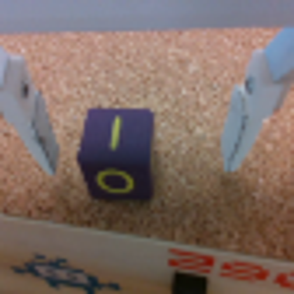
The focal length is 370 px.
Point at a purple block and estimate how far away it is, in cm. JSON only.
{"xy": [117, 152], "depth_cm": 17.6}
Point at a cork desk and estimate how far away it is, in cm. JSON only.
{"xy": [183, 71], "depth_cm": 26.1}
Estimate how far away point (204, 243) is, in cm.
18.7
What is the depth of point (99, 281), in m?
0.29
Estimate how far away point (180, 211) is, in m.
0.20
